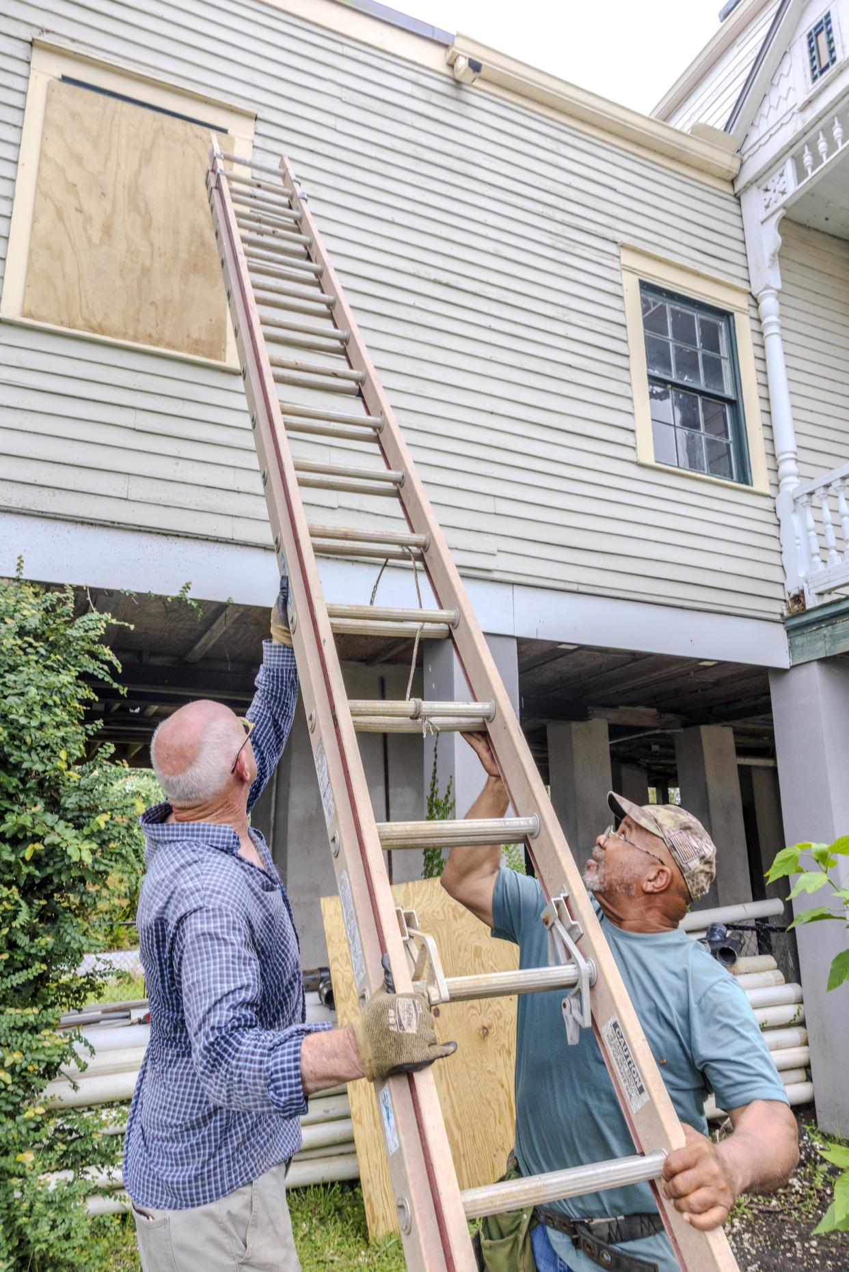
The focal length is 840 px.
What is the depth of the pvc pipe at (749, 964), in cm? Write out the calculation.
Edge pixels: (727, 966), (775, 959)
Real size ≈ 35.4 cm
Apparent size = √((775 - 727)² + (966 - 959)²) = 49 px
Distance = focal length × real size / apparent size = 840 × 35.4 / 49 = 606.9 cm
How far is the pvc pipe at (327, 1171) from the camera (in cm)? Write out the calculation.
Edge pixels: (287, 1176), (358, 1165)
Real size ≈ 34.5 cm
Apparent size = √((358 - 287)² + (1176 - 1165)²) = 72 px
Distance = focal length × real size / apparent size = 840 × 34.5 / 72 = 402.5 cm
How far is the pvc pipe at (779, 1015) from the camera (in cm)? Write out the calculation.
Edge pixels: (756, 1019), (804, 1013)
Real size ≈ 33.4 cm
Apparent size = √((804 - 756)² + (1019 - 1013)²) = 48 px
Distance = focal length × real size / apparent size = 840 × 33.4 / 48 = 584.5 cm
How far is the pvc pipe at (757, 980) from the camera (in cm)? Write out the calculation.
Edge pixels: (739, 983), (783, 976)
Real size ≈ 32.6 cm
Apparent size = √((783 - 739)² + (983 - 976)²) = 45 px
Distance = focal length × real size / apparent size = 840 × 32.6 / 45 = 608.5 cm
